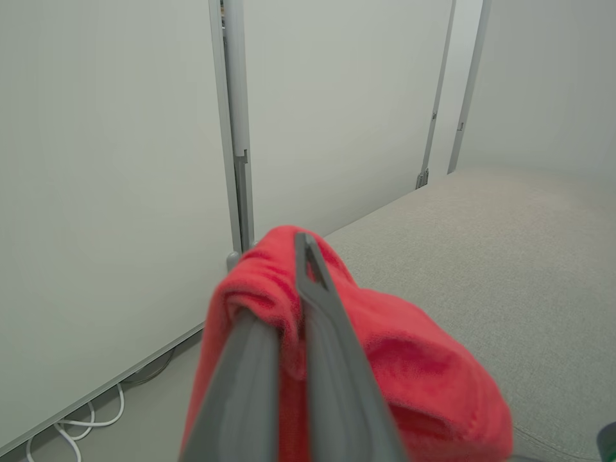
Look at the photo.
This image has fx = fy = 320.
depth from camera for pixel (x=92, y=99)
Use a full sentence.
Pixel (x=92, y=99) is at a depth of 0.47 m.
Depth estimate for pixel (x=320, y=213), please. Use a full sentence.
Measured from the camera, pixel (x=320, y=213) is 1.06 m away.
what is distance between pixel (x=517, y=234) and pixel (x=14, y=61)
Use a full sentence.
Pixel (x=517, y=234) and pixel (x=14, y=61) sit about 0.91 m from each other.
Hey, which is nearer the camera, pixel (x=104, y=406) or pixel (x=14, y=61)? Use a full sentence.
Of pixel (x=104, y=406) and pixel (x=14, y=61), the one in front from the camera's view is pixel (x=14, y=61).
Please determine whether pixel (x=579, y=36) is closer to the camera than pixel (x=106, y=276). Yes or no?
No.
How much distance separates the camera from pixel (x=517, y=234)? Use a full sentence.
Measured from the camera, pixel (x=517, y=234) is 0.65 m away.
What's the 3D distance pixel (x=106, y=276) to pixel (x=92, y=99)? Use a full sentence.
Pixel (x=92, y=99) lies at a distance from pixel (x=106, y=276) of about 0.32 m.
